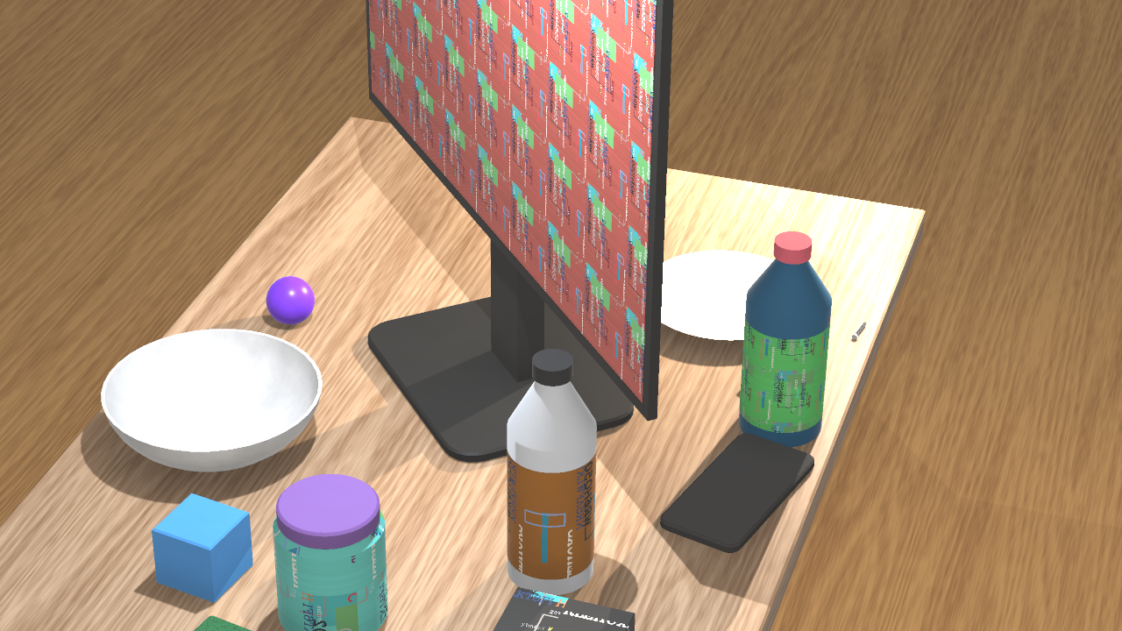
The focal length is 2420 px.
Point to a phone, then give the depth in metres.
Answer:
(737, 492), 1.925 metres

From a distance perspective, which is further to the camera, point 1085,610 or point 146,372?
point 1085,610

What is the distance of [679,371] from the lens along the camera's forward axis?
82.16 inches

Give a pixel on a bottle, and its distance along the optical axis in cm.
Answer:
(785, 347), 194.0 cm

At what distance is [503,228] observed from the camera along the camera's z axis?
6.466ft

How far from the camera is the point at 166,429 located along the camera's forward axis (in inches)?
78.57

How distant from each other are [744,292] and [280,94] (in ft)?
8.213

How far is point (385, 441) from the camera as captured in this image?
199.4 centimetres

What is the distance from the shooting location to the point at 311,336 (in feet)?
6.979

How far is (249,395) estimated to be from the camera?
203.2 centimetres

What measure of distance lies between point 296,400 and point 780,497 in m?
0.409

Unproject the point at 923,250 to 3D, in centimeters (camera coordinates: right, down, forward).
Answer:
(61.4, -11.1, 410.1)

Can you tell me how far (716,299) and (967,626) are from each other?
1.235 meters

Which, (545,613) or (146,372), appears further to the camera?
(146,372)

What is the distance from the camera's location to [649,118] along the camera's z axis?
1663mm

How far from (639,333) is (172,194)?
259.0 cm

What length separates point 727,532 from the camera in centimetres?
188.1

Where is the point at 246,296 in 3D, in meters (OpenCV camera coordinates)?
(-0.283, -0.017, 2.181)

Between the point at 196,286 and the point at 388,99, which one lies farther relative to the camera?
the point at 196,286
